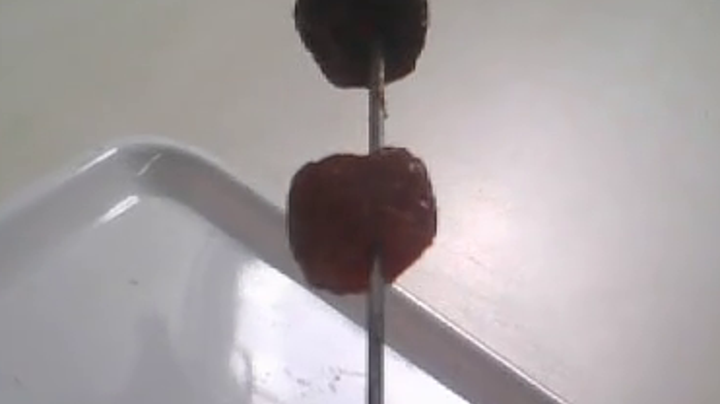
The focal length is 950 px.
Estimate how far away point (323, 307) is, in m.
0.316
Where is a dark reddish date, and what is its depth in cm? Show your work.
Pixel: (356, 204)
Endpoints: (288, 232), (436, 211)
Size in the image = sqrt((436 - 288)**2 + (232 - 211)**2) = 149 px
Real size ~ 2.1 cm
Depth = focal length * real size / size in the image = 950 * 2.1 / 149 = 13.4 cm
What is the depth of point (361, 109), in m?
0.419
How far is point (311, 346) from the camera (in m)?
0.301
